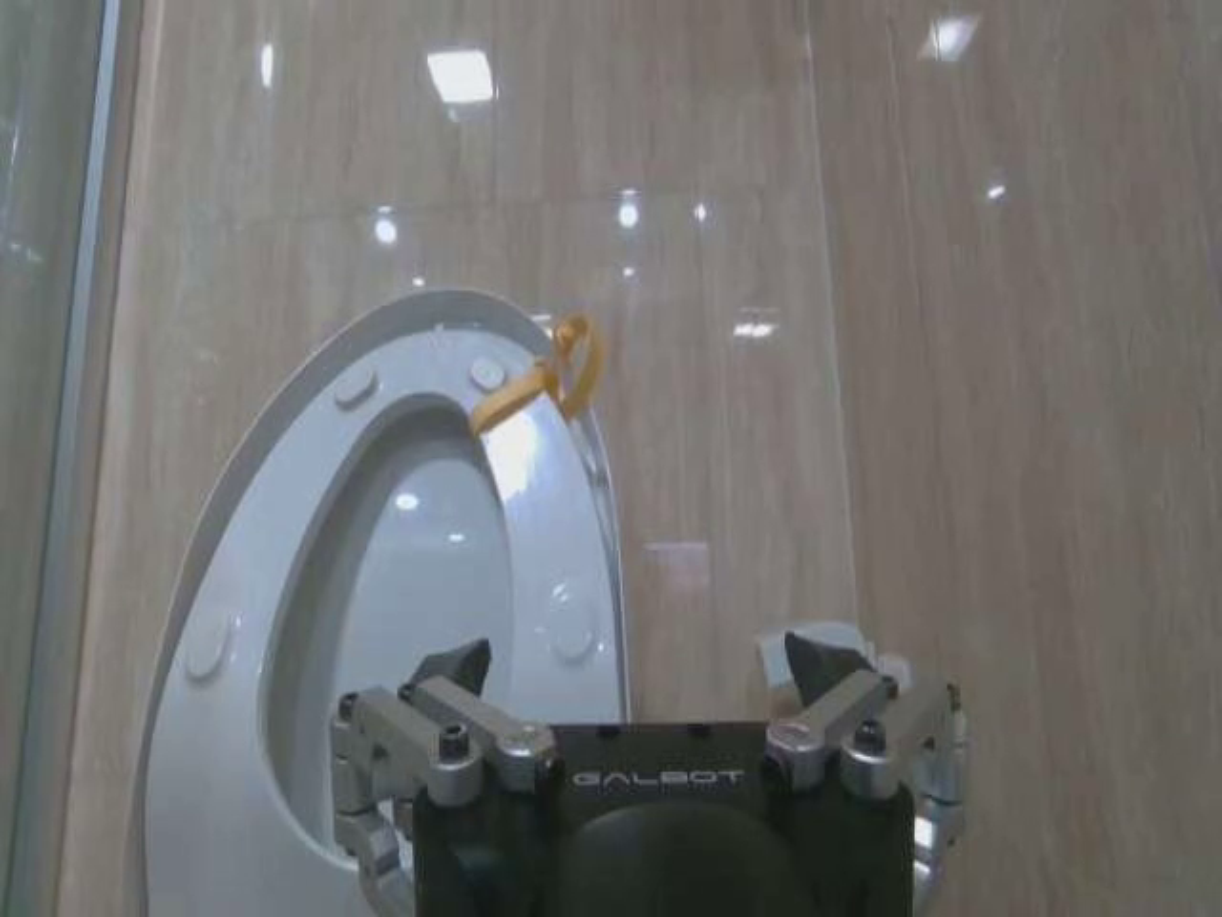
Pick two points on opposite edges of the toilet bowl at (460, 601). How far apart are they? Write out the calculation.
Real size ≈ 37.3 cm
Endpoints: (174, 604), (619, 600)
Size in the image = √((619 − 174)² + (604 − 600)²) = 445 px
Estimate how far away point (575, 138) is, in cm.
94.3
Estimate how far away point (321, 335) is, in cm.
90.3
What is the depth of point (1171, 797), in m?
0.347
